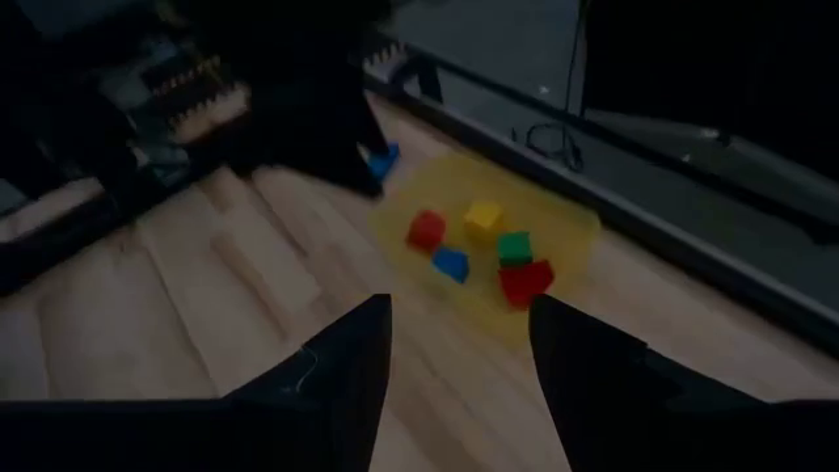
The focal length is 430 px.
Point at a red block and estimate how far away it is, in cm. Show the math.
Position in the image: (526, 279)
Endpoints: (504, 290), (552, 281)
Span in the image = sqrt((552 - 504)^2 + (290 - 281)^2) = 49 px
Real span ≈ 4.3 cm
Depth = focal length * real span / span in the image = 430 * 4.3 / 49 = 37.7 cm
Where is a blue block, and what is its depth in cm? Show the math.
Position in the image: (450, 260)
Endpoints: (435, 251), (468, 272)
Span in the image = sqrt((468 - 435)^2 + (272 - 251)^2) = 39 px
Real span ≈ 3.8 cm
Depth = focal length * real span / span in the image = 430 * 3.8 / 39 = 41.9 cm
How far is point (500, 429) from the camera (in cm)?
33.3
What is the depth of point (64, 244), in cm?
55.2
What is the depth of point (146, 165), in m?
0.589
